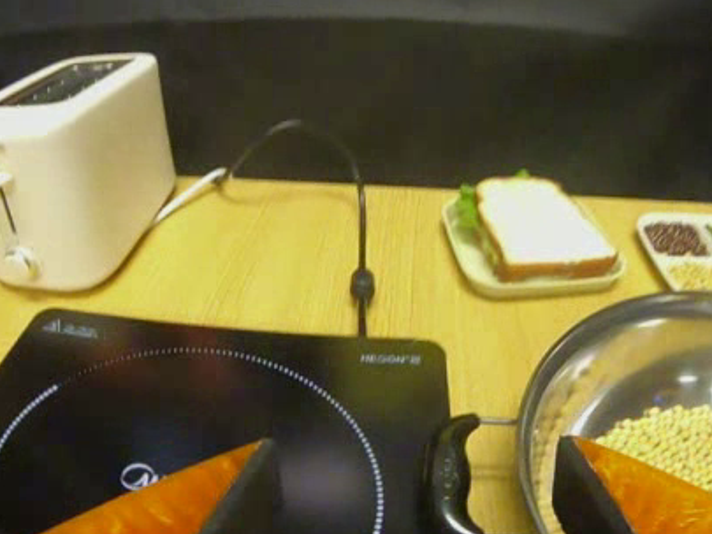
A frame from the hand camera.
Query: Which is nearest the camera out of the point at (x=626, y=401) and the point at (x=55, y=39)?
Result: the point at (x=626, y=401)
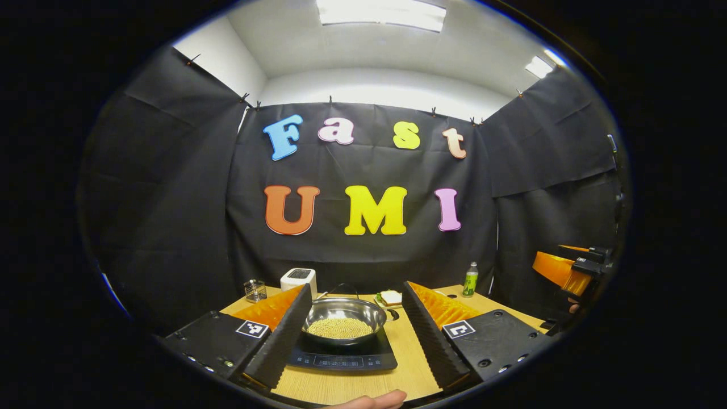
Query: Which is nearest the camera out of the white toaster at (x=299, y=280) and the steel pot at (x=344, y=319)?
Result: the steel pot
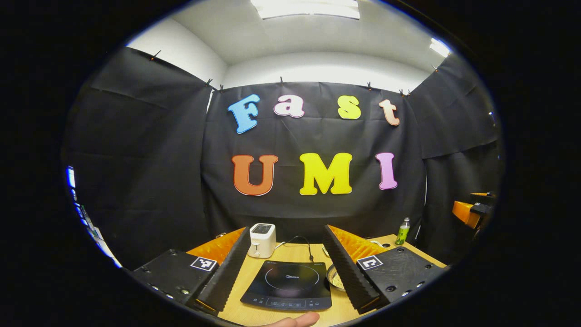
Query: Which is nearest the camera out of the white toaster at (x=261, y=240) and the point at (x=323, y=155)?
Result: the white toaster at (x=261, y=240)
